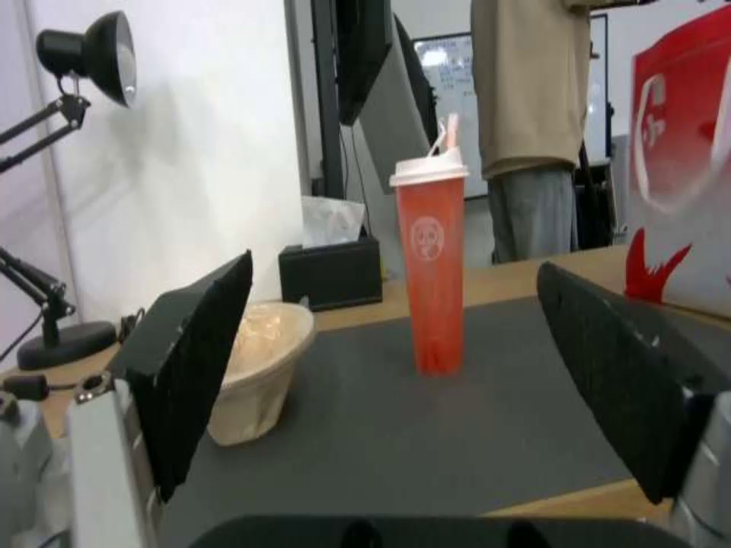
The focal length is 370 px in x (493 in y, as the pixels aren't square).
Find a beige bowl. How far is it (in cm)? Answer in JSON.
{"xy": [275, 333], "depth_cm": 46.7}
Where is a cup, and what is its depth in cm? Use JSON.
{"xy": [427, 183], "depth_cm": 38.7}
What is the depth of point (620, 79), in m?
3.040
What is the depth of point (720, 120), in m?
0.393
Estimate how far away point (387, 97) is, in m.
1.817
